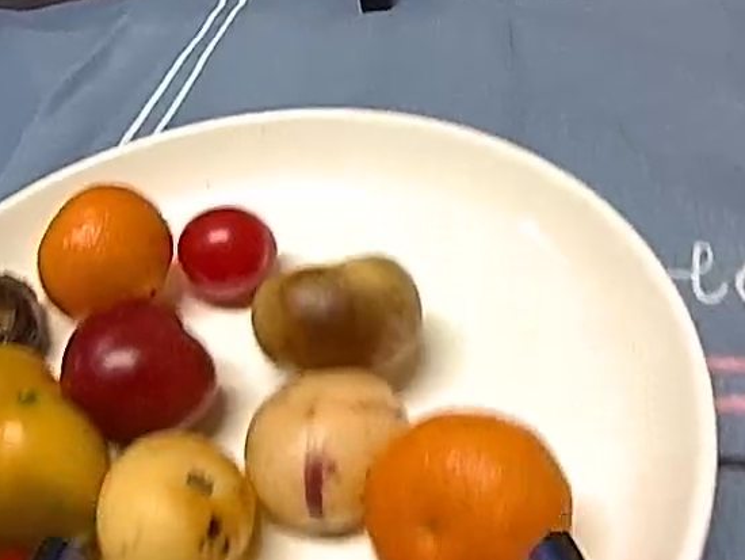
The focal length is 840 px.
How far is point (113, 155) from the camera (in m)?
0.30
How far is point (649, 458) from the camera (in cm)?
18.5
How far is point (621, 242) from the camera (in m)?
0.22
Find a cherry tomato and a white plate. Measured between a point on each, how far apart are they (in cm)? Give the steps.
Cherry tomato: pixel (228, 251), depth ≈ 25.4 cm
White plate: pixel (560, 324), depth ≈ 22.9 cm
Difference across the image ≈ 9.8 cm
Depth difference = 25.4 − 22.9 = 2.5 cm
Straight-line distance = √(difference across the image² + depth difference²) = √(9.8² + 2.5²) = 10.1 cm
